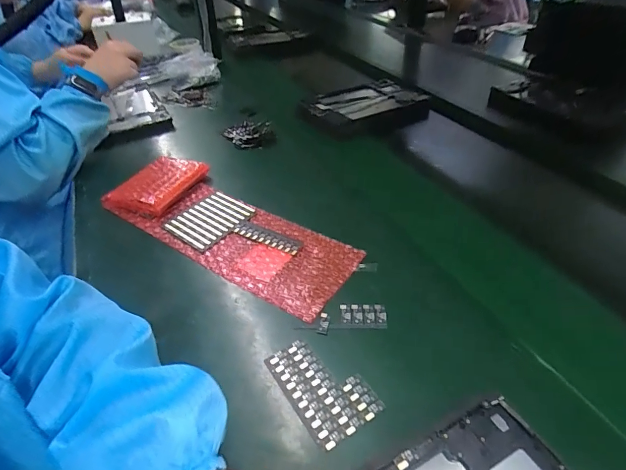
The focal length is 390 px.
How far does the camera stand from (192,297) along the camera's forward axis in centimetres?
42.6

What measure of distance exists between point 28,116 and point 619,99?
0.99 m

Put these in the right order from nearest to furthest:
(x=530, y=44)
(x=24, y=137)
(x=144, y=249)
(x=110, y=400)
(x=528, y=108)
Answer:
(x=110, y=400)
(x=144, y=249)
(x=24, y=137)
(x=528, y=108)
(x=530, y=44)

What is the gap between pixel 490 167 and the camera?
732mm

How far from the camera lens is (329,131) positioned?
2.297 feet

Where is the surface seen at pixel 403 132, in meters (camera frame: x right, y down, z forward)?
(0.166, -0.186, 0.708)

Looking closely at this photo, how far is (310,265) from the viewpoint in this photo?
44.1 centimetres

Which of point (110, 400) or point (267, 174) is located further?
point (267, 174)

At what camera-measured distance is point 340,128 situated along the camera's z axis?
0.69m

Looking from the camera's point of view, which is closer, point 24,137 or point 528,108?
point 24,137

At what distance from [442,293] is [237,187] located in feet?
1.61

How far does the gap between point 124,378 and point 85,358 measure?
2.02 inches

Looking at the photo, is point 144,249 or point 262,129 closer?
point 144,249

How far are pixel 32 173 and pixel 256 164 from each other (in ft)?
1.11

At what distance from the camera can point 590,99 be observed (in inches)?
28.45

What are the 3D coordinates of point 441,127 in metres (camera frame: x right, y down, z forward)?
(0.228, -0.191, 0.688)

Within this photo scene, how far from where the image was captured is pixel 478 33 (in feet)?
4.00

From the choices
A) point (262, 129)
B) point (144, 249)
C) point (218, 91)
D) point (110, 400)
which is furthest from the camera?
point (218, 91)

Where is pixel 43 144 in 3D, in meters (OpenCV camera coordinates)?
(-0.391, -0.131, 0.563)

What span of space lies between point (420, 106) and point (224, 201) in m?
0.45

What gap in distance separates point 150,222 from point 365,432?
0.38 metres

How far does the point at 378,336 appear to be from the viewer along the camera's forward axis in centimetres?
37.5

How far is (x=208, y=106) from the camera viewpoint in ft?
2.74
